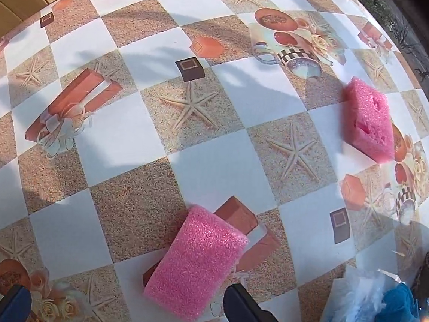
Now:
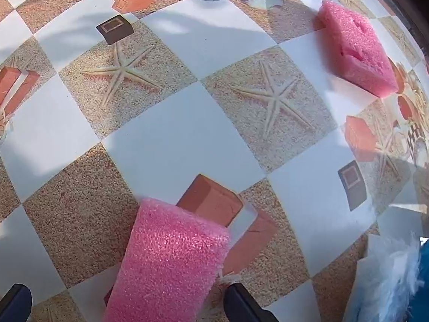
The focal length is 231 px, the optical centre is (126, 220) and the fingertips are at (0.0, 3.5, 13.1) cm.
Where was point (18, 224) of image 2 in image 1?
[80, 203]
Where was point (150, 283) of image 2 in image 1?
[188, 263]
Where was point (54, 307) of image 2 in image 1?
[96, 277]
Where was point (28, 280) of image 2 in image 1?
[76, 251]
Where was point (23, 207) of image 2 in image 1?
[90, 190]
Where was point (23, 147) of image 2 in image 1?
[98, 142]
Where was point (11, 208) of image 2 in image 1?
[77, 190]
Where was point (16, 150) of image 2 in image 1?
[91, 143]
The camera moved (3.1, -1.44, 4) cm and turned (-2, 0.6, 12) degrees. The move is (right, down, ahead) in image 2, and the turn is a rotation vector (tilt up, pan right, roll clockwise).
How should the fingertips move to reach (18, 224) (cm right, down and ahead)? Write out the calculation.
Match in image 1: (80, 203)
Lens distortion: too large to triangulate
Estimated depth: about 14.2 cm
Right of the camera: about -7.3 cm
Down from the camera: about 0.3 cm
Offset = (right, down, depth) - fingertips = (-7.3, 0.3, 14.2) - (0.0, 3.5, 13.1) = (-7.3, -3.2, 1.1) cm
Between the fingers? no
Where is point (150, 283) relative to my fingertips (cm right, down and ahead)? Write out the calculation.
Match in image 1: (188, 263)
Lens distortion: small
Without the rotation = (188, 263) rotated by (2, -0.6, -12) degrees = (192, 241)
Parallax in x = 192 - 150 = 42 px
Pixels from centre = 192 - 126 = 66 px
Depth = (focal length * move right - pixels from centre * move ahead) / parallax = (231 * 3.1 - 66 * 4) / 42 = (716.1 - 264) / 42 = 452.1 / 42 = 10.8 cm
Right of the camera = (x - centre x) * depth / focal length = (150 - 126) * 10.8 / 231 = 1.1 cm
Down from the camera = (y - centre y) * depth / focal length = (283 - 220) * 10.8 / 231 = 2.9 cm
Offset = (right, down, depth) - fingertips = (1.1, 2.9, 10.8) - (0.0, 3.5, 13.1) = (1.1, -0.6, -2.3) cm
Between the fingers? maybe
